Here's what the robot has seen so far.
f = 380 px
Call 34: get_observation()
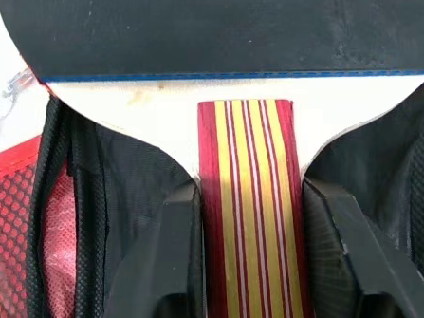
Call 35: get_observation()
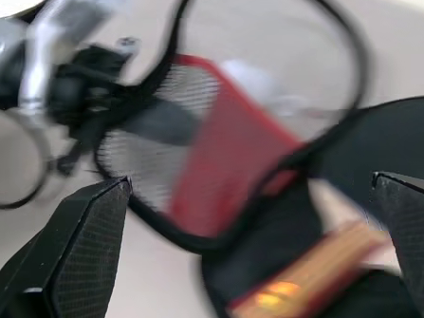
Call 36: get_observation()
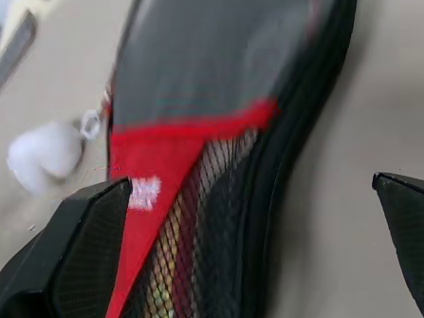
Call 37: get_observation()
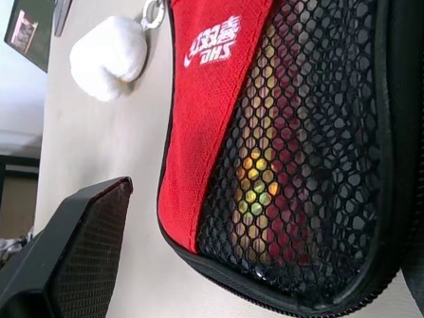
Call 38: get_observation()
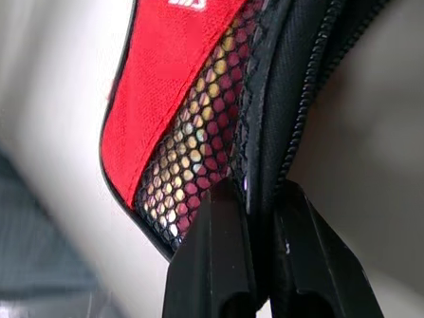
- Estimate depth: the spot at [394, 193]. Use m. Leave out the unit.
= 0.089
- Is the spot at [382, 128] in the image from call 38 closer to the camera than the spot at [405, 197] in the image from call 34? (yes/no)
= yes
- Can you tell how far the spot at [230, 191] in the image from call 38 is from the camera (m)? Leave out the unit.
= 0.082
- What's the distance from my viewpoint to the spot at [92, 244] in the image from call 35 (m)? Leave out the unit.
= 0.076
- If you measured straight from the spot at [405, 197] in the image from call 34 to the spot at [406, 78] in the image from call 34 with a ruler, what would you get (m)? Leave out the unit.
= 0.037
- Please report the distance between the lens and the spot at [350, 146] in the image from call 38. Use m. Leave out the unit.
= 0.096
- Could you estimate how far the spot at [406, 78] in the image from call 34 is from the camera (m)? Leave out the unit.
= 0.105
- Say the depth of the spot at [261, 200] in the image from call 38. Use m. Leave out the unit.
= 0.077
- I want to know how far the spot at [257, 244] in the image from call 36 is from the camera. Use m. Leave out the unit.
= 0.145
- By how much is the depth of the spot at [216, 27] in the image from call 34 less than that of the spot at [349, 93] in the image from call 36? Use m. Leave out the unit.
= 0.044
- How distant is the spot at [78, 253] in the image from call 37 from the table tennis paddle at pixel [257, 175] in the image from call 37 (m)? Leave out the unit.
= 0.058
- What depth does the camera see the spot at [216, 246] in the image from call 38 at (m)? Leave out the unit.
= 0.066
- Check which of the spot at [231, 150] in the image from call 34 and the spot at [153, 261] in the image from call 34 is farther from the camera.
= spot at [231, 150] in the image from call 34
